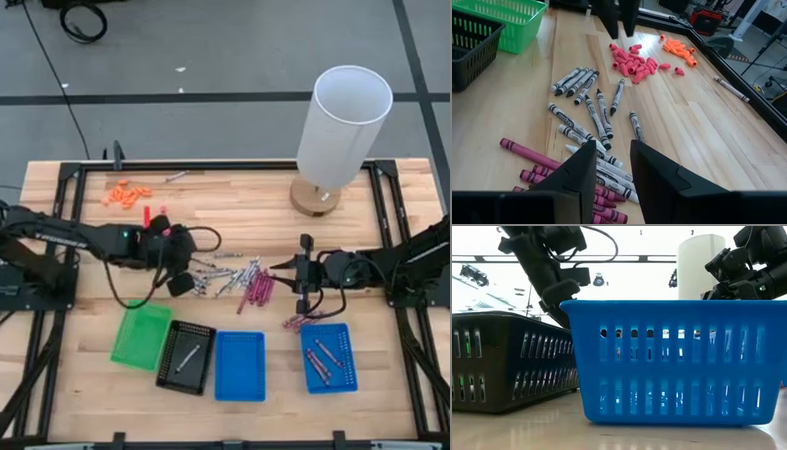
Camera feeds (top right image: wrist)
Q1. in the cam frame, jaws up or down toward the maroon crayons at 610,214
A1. down

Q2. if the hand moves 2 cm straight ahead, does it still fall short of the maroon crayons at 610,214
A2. yep

